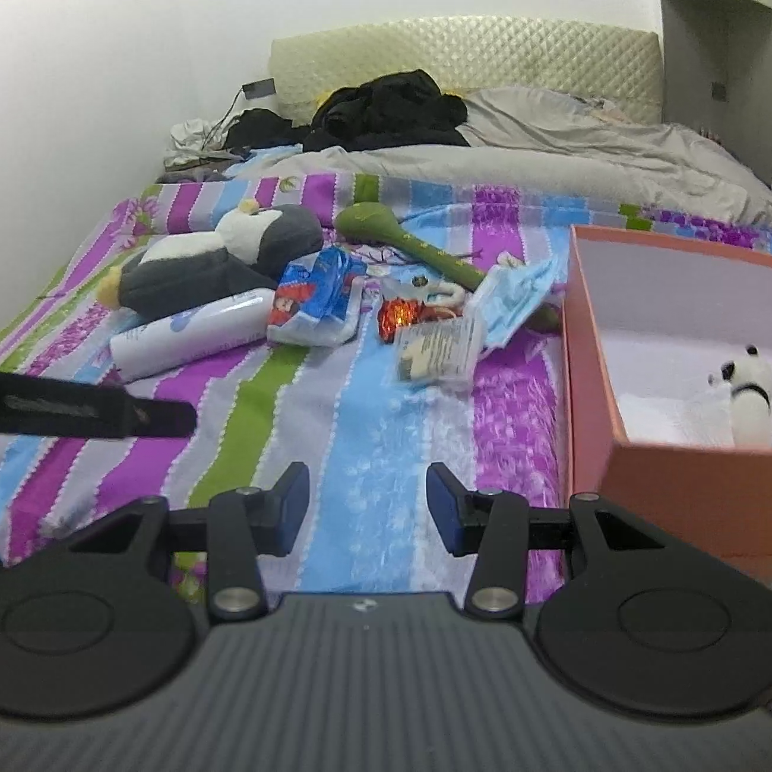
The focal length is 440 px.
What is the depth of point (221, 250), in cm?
54.9
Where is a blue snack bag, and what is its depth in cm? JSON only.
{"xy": [318, 296], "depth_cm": 47.4}
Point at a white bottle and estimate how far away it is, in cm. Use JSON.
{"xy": [194, 332], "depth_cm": 47.2}
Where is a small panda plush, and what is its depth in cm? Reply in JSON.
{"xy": [745, 391], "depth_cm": 25.8}
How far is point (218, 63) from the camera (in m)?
1.79
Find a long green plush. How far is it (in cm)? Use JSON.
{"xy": [408, 237], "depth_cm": 62.6}
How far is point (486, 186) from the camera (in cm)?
70.1
